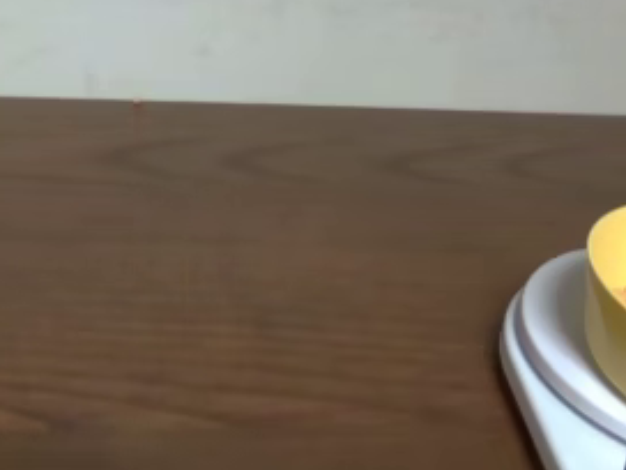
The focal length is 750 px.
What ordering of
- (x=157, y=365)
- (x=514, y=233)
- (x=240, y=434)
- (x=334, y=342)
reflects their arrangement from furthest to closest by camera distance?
(x=514, y=233)
(x=334, y=342)
(x=157, y=365)
(x=240, y=434)

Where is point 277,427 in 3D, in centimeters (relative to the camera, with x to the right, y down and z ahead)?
(-1.6, 8.3, 32.3)

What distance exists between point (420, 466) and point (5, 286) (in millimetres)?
227

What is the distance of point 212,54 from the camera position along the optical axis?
1.935ft

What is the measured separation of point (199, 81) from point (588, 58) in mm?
326

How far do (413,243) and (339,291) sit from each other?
0.07m

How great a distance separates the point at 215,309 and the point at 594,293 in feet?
0.60

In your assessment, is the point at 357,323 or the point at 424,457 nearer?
the point at 424,457

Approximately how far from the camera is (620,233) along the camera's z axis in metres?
0.34

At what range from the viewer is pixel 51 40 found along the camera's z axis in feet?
1.85

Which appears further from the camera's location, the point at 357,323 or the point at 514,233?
the point at 514,233

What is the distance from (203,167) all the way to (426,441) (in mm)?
266

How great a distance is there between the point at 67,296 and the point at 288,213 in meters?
0.15

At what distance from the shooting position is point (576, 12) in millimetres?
617

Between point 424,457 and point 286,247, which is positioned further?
point 286,247

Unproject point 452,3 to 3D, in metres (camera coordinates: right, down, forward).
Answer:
(0.109, -0.183, 0.597)

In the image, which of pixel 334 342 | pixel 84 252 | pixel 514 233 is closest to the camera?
pixel 334 342

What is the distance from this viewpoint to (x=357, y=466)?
1.016ft

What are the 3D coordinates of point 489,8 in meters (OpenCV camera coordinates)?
(0.139, -0.181, 0.603)

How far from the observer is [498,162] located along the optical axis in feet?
1.87

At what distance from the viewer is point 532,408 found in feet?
1.05

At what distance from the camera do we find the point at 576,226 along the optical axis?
497 millimetres

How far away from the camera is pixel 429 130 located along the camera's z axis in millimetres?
608
